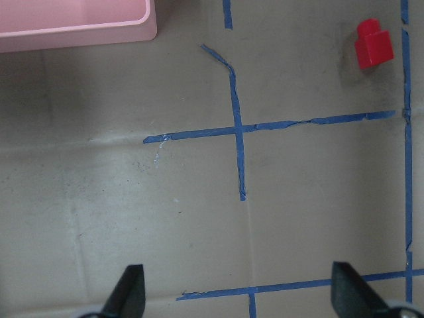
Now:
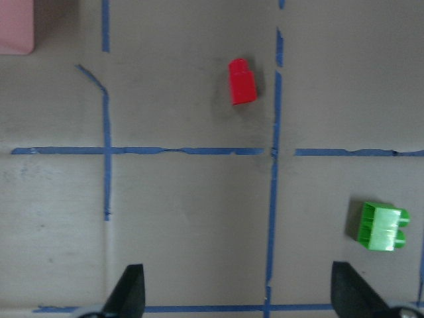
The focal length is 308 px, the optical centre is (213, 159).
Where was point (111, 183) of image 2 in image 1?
[244, 162]
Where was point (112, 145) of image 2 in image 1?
[242, 123]
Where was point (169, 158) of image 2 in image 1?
[301, 130]
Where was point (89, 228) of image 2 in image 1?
[225, 210]
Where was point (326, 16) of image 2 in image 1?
out of view
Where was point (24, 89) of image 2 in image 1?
[152, 77]
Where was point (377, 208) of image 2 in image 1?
out of view
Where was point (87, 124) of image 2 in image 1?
[216, 105]
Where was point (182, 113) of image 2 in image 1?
[310, 83]
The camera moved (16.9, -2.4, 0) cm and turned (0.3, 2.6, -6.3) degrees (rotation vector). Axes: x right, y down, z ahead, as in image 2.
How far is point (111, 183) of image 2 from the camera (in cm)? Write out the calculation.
Same point in image 1: (244, 162)
Lens distortion: small
With the camera's turn undone = (244, 162) rotated by (-0.3, -2.6, 6.3) degrees = (229, 166)
Parallax in x = 229 - 111 = 118 px
Pixels from centre = 229 - 213 = 16 px
Depth = (focal length * move right - pixels from centre * move ahead) / parallax = (308 * 16.9 - 16 * 0) / 118 = (5205.2 - 0) / 118 = 5205.2 / 118 = 44.1 cm
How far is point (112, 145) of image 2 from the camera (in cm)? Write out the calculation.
Same point in image 1: (242, 123)
Lens distortion: small
With the camera's turn undone = (242, 123) rotated by (-0.3, -2.6, 6.3) degrees = (232, 127)
Parallax in x = 232 - 112 = 120 px
Pixels from centre = 232 - 213 = 19 px
Depth = (focal length * move right - pixels from centre * move ahead) / parallax = (308 * 16.9 - 19 * 0) / 120 = (5205.2 - 0) / 120 = 5205.2 / 120 = 43.4 cm
